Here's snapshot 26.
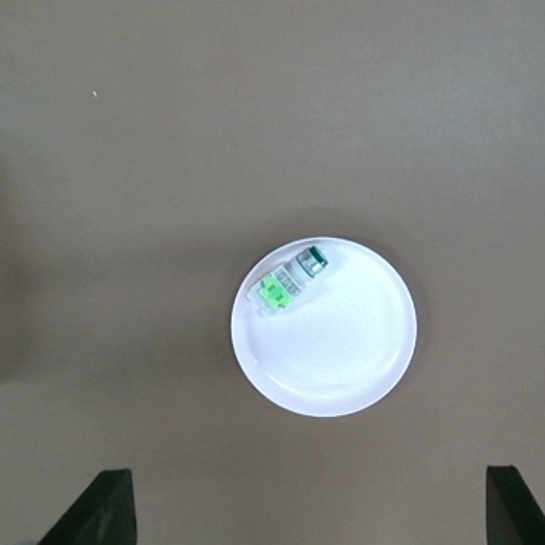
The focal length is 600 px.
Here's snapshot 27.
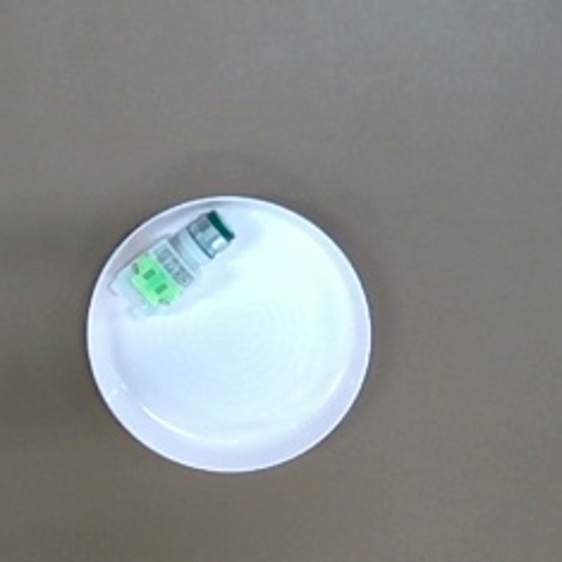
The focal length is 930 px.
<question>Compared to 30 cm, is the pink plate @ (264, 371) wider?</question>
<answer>no</answer>
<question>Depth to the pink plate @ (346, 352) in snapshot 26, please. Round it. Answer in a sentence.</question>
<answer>It's about 61 cm away.</answer>
